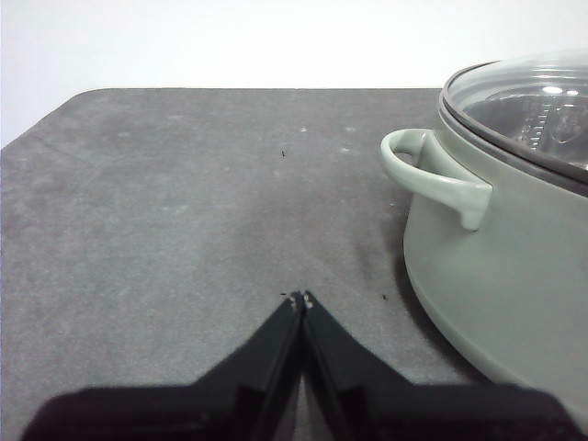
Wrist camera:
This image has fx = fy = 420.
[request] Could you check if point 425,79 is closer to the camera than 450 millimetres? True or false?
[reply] false
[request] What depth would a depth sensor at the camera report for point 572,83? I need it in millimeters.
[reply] That's 311 millimetres.
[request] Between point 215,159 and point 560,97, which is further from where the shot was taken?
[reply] Point 215,159 is farther.
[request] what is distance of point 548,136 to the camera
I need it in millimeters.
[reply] Estimated at 311 millimetres.
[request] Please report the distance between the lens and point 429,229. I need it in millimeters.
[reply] Depth: 244 millimetres.
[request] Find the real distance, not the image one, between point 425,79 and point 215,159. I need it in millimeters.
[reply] 454 millimetres
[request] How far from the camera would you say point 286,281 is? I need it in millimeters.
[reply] The camera is 320 millimetres from point 286,281.
